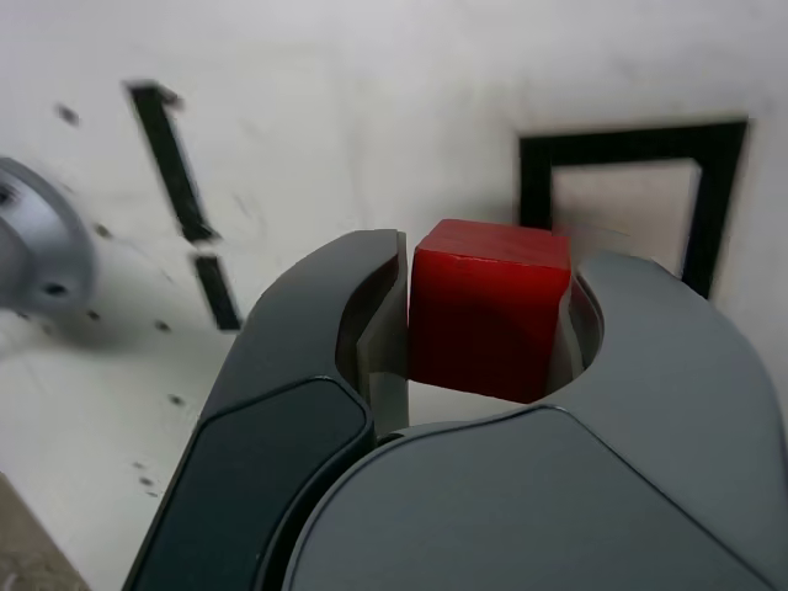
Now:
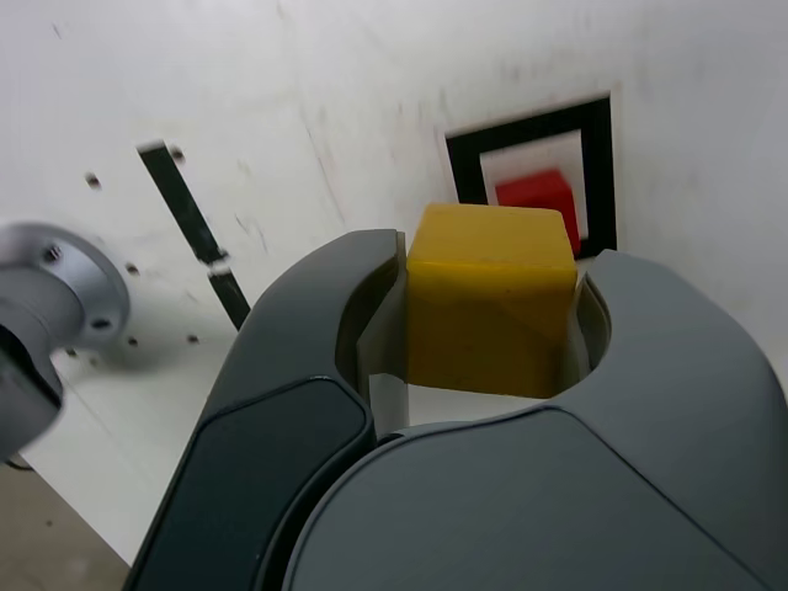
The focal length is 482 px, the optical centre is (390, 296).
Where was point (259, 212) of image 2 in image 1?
[262, 191]
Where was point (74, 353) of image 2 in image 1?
[25, 316]
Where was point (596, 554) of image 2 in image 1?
on the gripper
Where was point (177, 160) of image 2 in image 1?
[173, 108]
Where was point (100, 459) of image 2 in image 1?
[44, 436]
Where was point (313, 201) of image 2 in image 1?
[332, 190]
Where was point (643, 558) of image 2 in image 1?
on the gripper
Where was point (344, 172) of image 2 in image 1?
[377, 161]
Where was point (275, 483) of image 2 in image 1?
on the gripper
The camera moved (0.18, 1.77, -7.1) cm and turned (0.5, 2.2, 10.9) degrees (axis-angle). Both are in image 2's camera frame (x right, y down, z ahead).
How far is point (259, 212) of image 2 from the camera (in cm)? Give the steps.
Match in image 1: (262, 191)
Lens distortion: small
Corrected for the turn = (262, 191) rotated by (-0.5, -2.2, -10.9) degrees = (225, 222)
Parallax in x = 225 - 259 = -34 px
Pixels from centre = 225 - 390 = -165 px
Depth = (focal length * move right - pixels from centre * move ahead) / parallax = (482 * 0.18 - (-165) * (-7.1)) / (-34) = (86.76 - 1171.5) / (-34) = -1084.74 / (-34) = 31.9 cm
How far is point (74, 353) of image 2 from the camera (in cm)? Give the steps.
Match in image 1: (25, 316)
Lens distortion: small
Corrected for the turn = (25, 316) rotated by (-0.5, -2.2, -10.9) degrees = (6, 393)
Parallax in x = 6 - 74 = -68 px
Pixels from centre = 6 - 390 = -384 px
Depth = (focal length * move right - pixels from centre * move ahead) / parallax = (482 * 0.18 - (-384) * (-7.1)) / (-68) = (86.76 - 2726.4) / (-68) = -2639.64 / (-68) = 38.8 cm
